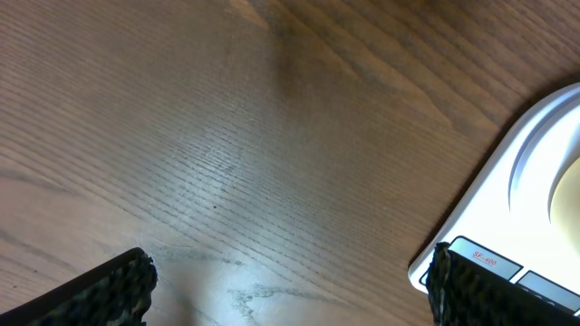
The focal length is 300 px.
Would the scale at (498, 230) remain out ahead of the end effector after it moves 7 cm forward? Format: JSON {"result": true}
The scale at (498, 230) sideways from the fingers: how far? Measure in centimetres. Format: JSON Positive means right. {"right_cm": 16.3}
